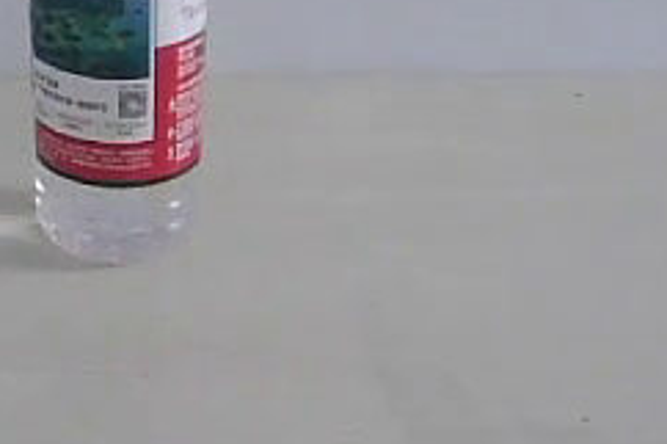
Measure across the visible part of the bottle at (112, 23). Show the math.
True size ≈ 6.2 cm
Endpoints: (31, 23), (205, 23)
Apparent size = 205 - 31 = 174 px
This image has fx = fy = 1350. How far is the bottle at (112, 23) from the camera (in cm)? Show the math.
Depth = focal length * true size / apparent size = 1350 * 6.2 / 174 = 48.1 cm
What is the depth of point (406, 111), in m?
0.639
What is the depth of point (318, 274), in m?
0.516
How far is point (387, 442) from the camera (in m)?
0.433
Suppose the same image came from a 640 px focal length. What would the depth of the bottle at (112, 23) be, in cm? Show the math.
Depth = focal length * true size / apparent size = 640 * 6.2 / 174 = 22.8 cm
